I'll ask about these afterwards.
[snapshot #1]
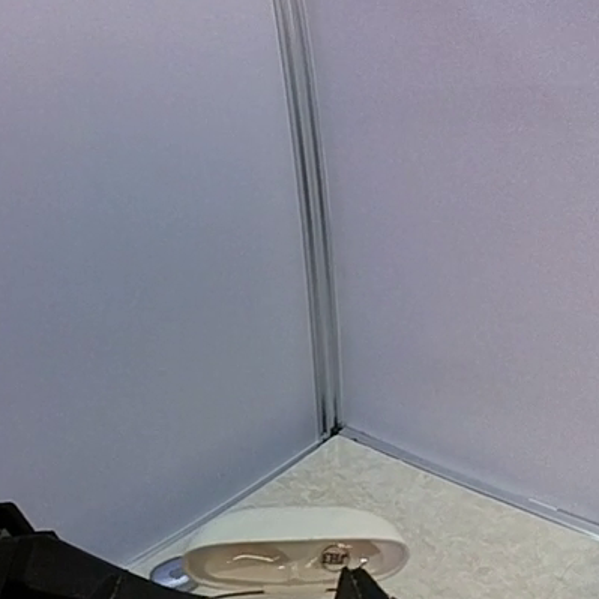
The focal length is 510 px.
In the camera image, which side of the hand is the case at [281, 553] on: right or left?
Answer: Right
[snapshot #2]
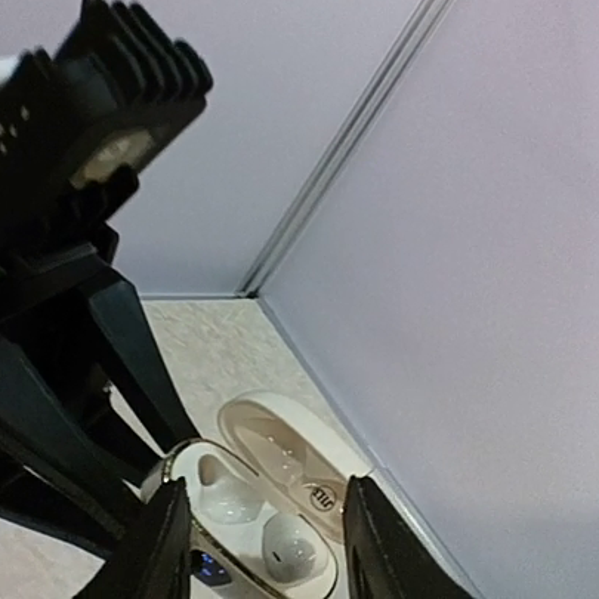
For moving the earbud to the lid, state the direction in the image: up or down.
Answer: Up
